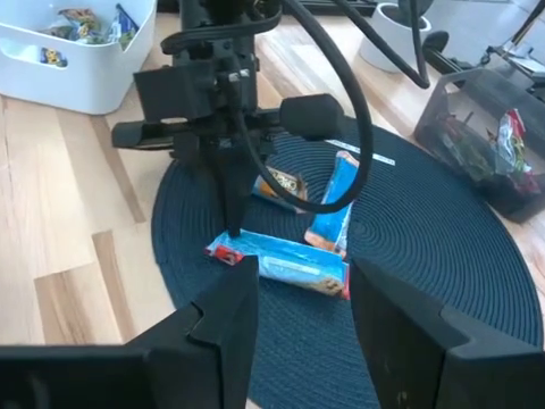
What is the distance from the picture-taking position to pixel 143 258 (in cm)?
29.0

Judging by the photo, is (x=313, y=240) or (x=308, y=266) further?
(x=313, y=240)

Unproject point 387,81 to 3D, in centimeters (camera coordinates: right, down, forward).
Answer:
(18.6, -19.9, 59.8)

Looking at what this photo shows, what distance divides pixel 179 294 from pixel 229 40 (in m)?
0.191

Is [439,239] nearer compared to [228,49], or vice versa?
[228,49]

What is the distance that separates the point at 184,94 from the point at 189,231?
126mm

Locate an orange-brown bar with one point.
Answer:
[281, 181]

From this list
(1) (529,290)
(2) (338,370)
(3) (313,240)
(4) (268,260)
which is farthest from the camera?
(1) (529,290)

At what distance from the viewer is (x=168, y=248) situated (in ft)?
0.984

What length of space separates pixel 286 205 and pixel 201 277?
4.35 inches

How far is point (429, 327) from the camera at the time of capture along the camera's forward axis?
0.064 metres

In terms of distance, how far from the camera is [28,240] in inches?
10.90

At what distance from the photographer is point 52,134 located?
353 mm

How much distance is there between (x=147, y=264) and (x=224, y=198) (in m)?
0.080

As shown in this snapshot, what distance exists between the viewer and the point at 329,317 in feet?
0.961

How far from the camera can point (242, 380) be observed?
0.079 m

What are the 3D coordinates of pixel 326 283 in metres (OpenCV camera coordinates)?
(0.043, 0.063, 0.295)

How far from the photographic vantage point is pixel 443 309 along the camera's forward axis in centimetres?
7.2
